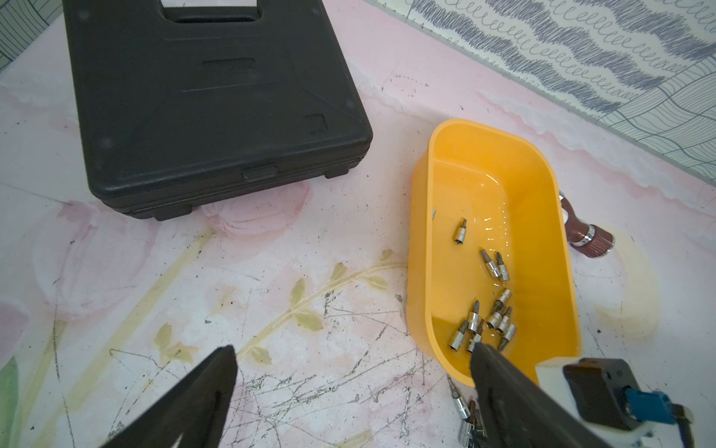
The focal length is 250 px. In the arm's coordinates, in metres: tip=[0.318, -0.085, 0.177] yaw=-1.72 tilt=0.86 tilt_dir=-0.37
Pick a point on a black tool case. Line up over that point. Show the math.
Black tool case: at (220, 108)
Spot straight below the gripper: (311, 336)
Gap right in the picture ≈ -0.094 m
Gap up in the picture ≈ 0.169 m
Picture right, in the arm's axes = (cos(yaw), sin(yaw)) = (cos(-1.72), sin(-1.72)) = (-0.149, -0.989)
Picture up, in the arm's axes = (-sin(yaw), cos(yaw)) = (0.989, -0.149)
Move = gap right × picture right + gap up × picture up = -0.094 × (-0.149, -0.989) + 0.169 × (0.989, -0.149) = (0.181, 0.068) m
Goal = tip + move = (0.318, -0.085) + (0.181, 0.068) = (0.499, -0.017) m
Length of the move = √(0.181² + 0.068²) = 0.193 m
Lined up to begin with (within 0.02 m)? 0.193 ≥ 0.02, so no
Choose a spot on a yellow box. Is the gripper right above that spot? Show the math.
Yellow box: at (483, 176)
Spot straight below the gripper: (311, 336)
Gap right in the picture ≈ 0.218 m
Gap up in the picture ≈ 0.183 m
Picture right, in the arm's axes = (cos(yaw), sin(yaw)) = (cos(-1.72), sin(-1.72)) = (-0.149, -0.989)
Picture up, in the arm's axes = (-sin(yaw), cos(yaw)) = (0.989, -0.149)
Move = gap right × picture right + gap up × picture up = 0.218 × (-0.149, -0.989) + 0.183 × (0.989, -0.149) = (0.149, -0.243) m
Goal = tip + move = (0.318, -0.085) + (0.149, -0.243) = (0.467, -0.328) m
Length of the move = √(0.149² + (-0.243)²) = 0.285 m
Lined up (within 0.02 m)? 0.285 ≥ 0.02, so no
